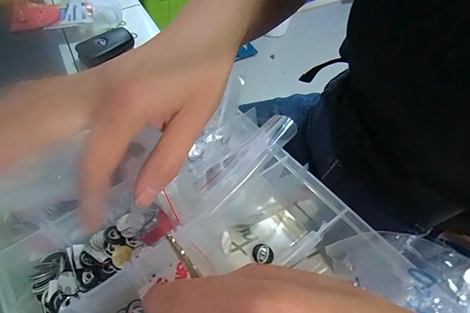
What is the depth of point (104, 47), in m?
0.29
